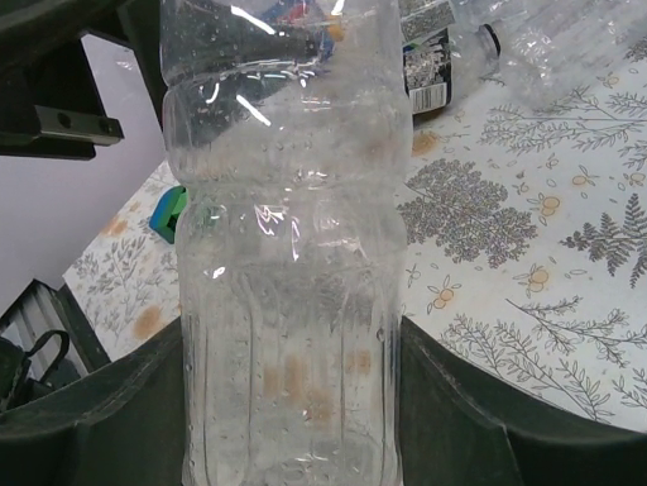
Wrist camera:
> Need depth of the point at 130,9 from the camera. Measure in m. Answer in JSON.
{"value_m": 0.210}
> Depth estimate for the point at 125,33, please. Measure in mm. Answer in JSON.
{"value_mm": 212}
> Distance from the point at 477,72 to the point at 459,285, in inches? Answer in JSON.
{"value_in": 8.2}
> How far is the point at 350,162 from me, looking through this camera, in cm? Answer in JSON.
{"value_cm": 11.6}
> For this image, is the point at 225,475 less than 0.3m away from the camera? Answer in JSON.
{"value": true}
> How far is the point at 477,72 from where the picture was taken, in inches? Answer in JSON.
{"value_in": 17.6}
